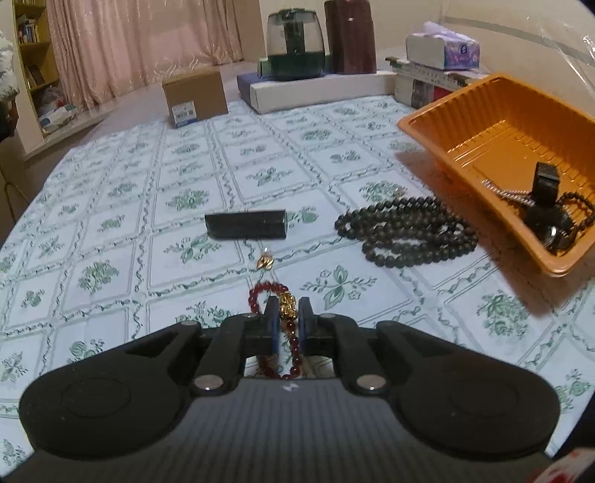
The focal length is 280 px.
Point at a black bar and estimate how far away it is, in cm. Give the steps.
Location: (245, 225)
Opposite edges: (245, 211), (246, 239)
Size in the image = sqrt((246 - 245)^2 + (239 - 211)^2) = 28 px
Physical size: about 2.5 cm
Distance = focal length * physical size / size in the image = 280 * 2.5 / 28 = 25.0 cm
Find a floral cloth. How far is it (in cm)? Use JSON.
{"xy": [112, 208], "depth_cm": 30.6}
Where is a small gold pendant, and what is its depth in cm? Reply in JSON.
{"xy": [265, 260], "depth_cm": 21.9}
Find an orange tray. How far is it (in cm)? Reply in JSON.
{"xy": [495, 149], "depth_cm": 28.5}
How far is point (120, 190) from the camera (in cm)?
34.2
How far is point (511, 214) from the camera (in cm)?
16.6
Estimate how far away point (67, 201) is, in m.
0.34
